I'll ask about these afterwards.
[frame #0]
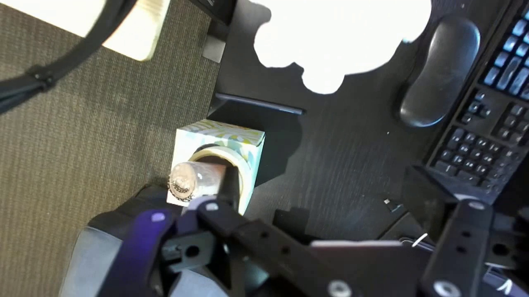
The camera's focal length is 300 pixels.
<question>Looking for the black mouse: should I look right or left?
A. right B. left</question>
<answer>A</answer>
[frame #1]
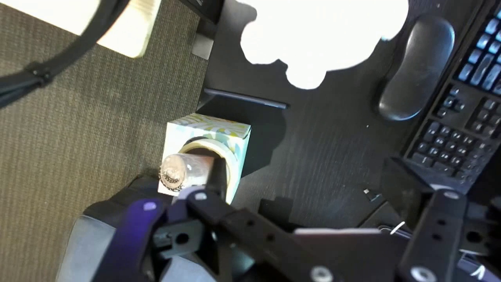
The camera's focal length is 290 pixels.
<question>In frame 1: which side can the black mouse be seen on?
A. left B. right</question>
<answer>B</answer>
